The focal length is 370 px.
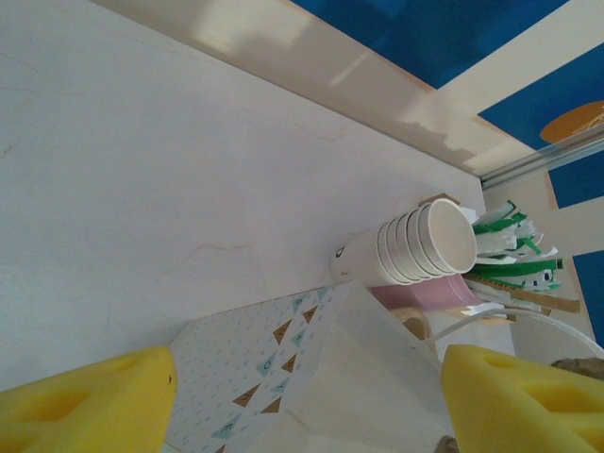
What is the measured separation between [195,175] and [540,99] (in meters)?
0.637

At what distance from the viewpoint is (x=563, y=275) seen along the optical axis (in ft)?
2.600

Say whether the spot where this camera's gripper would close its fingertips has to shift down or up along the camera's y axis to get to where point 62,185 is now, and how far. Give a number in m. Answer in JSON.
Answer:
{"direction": "up", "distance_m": 0.076}

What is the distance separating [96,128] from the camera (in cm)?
41.3

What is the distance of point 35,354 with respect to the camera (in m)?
0.324

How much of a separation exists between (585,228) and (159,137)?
0.849 m

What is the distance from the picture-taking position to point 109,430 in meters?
0.065

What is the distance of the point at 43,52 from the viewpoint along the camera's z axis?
0.405 meters

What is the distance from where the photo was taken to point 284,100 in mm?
602

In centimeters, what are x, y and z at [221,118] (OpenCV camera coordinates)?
(-11.3, -15.0, 51.7)

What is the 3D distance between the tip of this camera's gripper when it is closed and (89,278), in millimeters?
346

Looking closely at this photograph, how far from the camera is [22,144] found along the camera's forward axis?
1.202 ft

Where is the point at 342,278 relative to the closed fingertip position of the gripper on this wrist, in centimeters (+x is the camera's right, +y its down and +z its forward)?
(5.5, 4.1, 43.8)

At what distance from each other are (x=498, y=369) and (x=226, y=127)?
1.625 feet

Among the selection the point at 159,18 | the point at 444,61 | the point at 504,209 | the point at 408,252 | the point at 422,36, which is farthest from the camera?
the point at 444,61

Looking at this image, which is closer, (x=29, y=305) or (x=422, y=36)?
(x=29, y=305)

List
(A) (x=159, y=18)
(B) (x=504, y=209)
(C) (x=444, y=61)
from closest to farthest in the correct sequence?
(B) (x=504, y=209) < (A) (x=159, y=18) < (C) (x=444, y=61)

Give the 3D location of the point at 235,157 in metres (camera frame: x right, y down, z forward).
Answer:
(-0.092, -0.095, 0.512)

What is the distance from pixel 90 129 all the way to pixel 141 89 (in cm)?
8.8

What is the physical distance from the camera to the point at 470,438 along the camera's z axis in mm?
80

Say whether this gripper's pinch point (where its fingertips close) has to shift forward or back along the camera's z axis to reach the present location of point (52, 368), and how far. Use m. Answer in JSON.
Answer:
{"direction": "forward", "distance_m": 0.234}

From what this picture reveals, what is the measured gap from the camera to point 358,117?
719 millimetres

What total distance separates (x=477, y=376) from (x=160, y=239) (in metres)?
0.394

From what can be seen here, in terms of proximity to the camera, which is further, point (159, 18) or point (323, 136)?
point (323, 136)

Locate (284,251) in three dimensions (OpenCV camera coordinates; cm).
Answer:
(-2.5, 3.5, 51.2)

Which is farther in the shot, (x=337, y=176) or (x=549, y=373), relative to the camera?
(x=337, y=176)

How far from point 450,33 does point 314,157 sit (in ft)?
0.880
